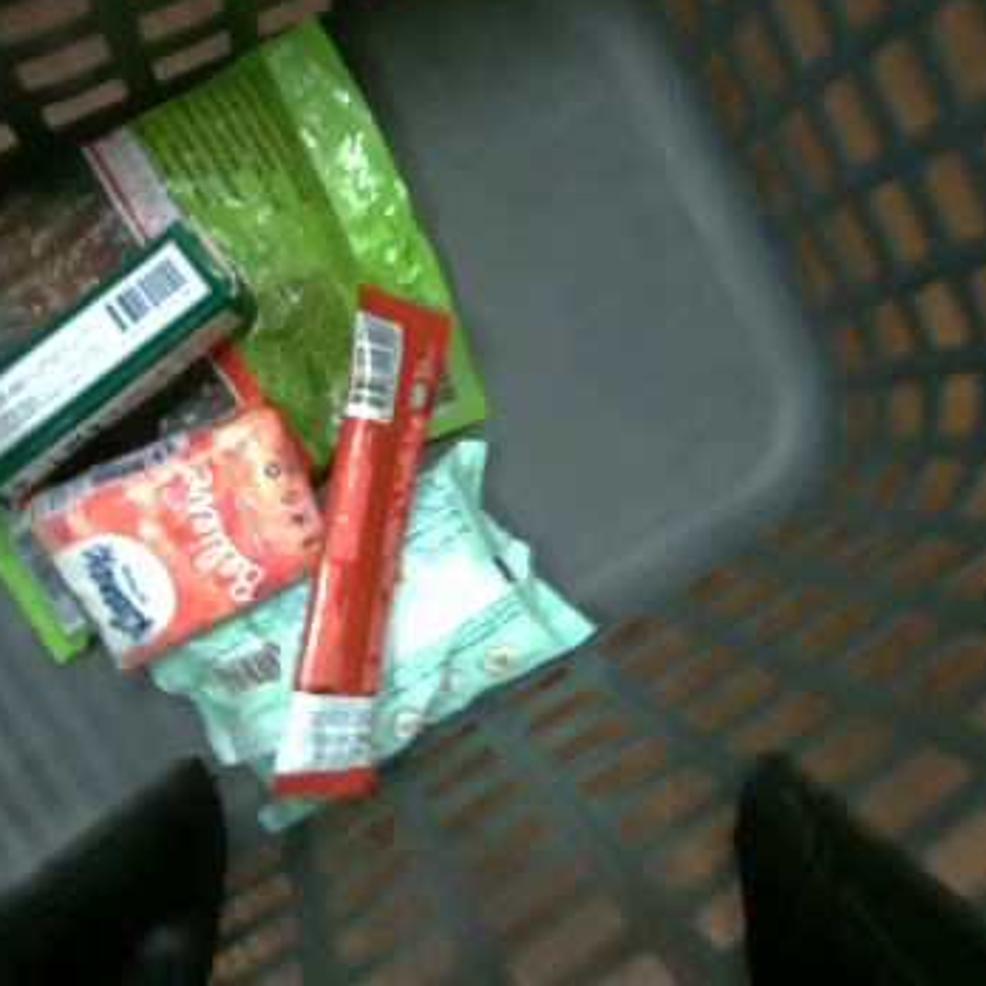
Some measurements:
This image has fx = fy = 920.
[request] If a caption for this image read 'the red stick sachet at <349, 548> is on the left, the red pouch is on the right', would the caption contain an error?
[reply] yes
[request] Coming at the red stick sachet at <349, 548> from the side nearest the gripper: is that from the left or right in the image?
[reply] right
[request] To push the slim dark-green box at <86, 364> aside, should the gripper travel along the left or right part of the frame?
[reply] left
[request] Which way would a fan aimed from the mint-green soft packet at <468, 633> at the red pouch push the air, left or right as seen by the camera?
[reply] left
[request] Which way, left or right, should the robot turn its wrist to bring the slim dark-green box at <86, 364> to the middle of the picture?
[reply] left
